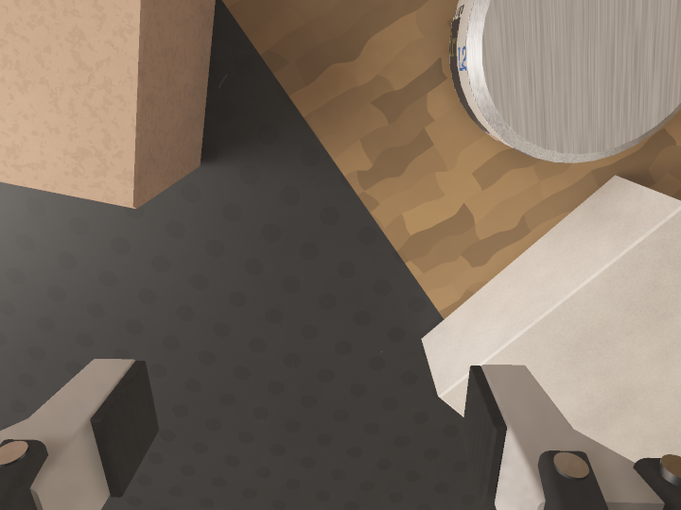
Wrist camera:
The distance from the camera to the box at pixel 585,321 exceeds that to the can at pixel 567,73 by 0.024 meters.
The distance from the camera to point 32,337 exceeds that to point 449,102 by 0.046 meters.
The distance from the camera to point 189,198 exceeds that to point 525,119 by 0.048 meters.
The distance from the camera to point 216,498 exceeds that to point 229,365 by 0.038 meters.
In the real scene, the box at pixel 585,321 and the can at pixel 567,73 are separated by 0.093 meters, point to point.
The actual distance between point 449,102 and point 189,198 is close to 0.122 meters.
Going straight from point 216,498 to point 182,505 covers 0.023 meters.
